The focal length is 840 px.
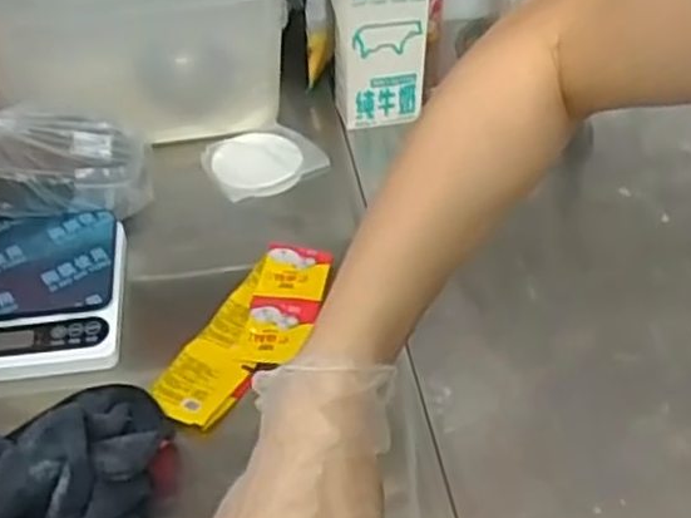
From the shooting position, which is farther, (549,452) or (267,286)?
(267,286)

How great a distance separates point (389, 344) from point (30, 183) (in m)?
0.539

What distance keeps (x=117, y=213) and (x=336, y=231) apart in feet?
1.168

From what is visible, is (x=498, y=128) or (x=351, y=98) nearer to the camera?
(x=498, y=128)

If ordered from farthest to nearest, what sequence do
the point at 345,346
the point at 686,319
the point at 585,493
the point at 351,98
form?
the point at 351,98, the point at 686,319, the point at 585,493, the point at 345,346

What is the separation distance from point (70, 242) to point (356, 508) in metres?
0.558

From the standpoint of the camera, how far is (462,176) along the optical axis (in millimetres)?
380

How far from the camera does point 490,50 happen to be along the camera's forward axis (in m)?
0.404

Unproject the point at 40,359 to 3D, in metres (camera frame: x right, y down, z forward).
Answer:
(-0.260, 0.085, 0.722)

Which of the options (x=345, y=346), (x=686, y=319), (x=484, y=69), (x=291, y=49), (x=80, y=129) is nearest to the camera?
(x=345, y=346)

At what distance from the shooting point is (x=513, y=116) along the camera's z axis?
38.6 centimetres

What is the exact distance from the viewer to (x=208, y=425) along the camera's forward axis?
68.9 cm

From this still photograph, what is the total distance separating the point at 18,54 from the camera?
849 mm

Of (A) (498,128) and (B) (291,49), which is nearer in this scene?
(A) (498,128)

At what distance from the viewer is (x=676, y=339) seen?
75.8cm

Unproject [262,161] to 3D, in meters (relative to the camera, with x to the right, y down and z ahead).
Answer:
(-0.091, -0.108, 0.925)

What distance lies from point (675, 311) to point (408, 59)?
0.399 metres

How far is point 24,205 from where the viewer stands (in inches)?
31.47

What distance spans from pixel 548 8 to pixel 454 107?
75 millimetres

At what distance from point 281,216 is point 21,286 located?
28.4cm

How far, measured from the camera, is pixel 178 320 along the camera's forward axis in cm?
116.1

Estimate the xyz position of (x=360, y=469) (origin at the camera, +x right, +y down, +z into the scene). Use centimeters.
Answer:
(0.6, 8.4, 33.8)

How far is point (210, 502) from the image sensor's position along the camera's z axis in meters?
0.657
